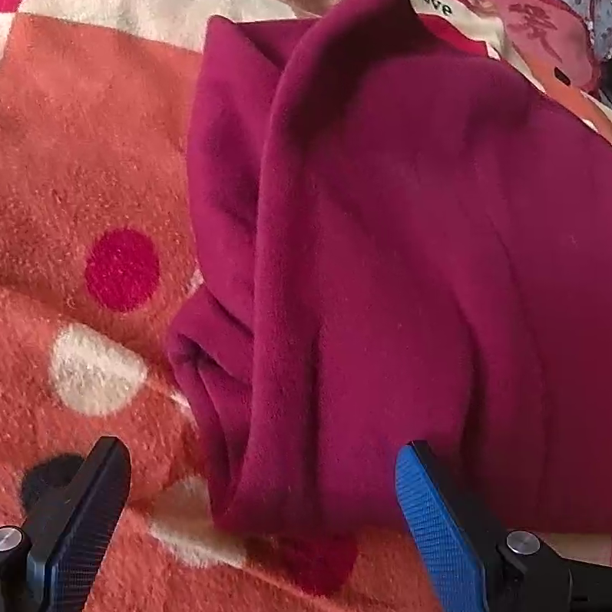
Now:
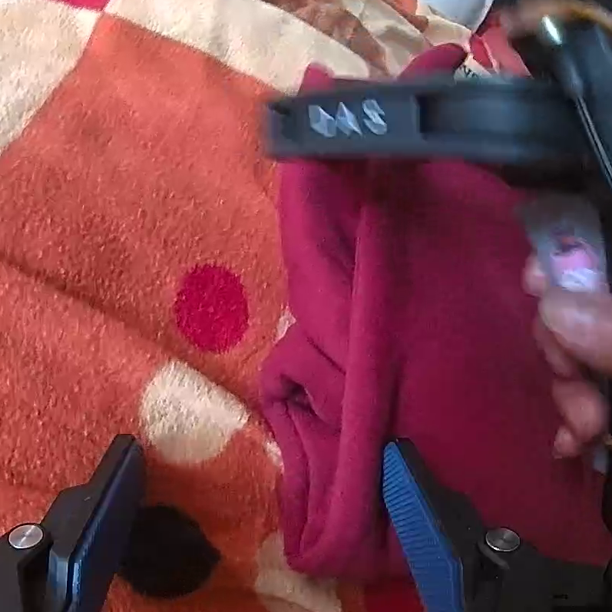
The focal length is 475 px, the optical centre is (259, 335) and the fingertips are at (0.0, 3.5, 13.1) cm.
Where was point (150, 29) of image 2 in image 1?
[62, 18]
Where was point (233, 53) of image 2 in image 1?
[142, 24]
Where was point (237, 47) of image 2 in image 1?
[146, 18]
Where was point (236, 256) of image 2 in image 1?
[147, 218]
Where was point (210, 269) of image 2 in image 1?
[119, 233]
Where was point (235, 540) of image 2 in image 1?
[140, 486]
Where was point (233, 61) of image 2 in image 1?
[143, 32]
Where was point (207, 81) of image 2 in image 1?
[119, 56]
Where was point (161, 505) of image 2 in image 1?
[69, 453]
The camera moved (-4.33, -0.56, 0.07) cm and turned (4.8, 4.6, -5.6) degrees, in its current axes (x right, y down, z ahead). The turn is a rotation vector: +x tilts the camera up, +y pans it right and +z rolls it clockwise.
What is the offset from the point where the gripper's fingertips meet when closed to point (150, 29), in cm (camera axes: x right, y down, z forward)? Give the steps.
In image 1: (62, 18)
Lens distortion: too large to triangulate
Depth: about 17.5 cm
Right of the camera: about -4.8 cm
Down from the camera: about -13.6 cm
From the fingertips = (right, down, depth) - fingertips = (-4.8, -13.6, 17.5) - (0.0, 3.5, 13.1) = (-4.8, -17.1, 4.4) cm
If I closed now, would that point be between the fingertips? no
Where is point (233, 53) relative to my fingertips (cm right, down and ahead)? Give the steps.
In image 1: (142, 24)
Lens distortion: too large to triangulate
Depth: about 18.9 cm
Right of the camera: about -1.2 cm
Down from the camera: about -12.9 cm
From the fingertips = (right, down, depth) - fingertips = (-1.2, -12.9, 18.9) - (0.0, 3.5, 13.1) = (-1.2, -16.4, 5.8) cm
If I closed now, would that point be between the fingertips? no
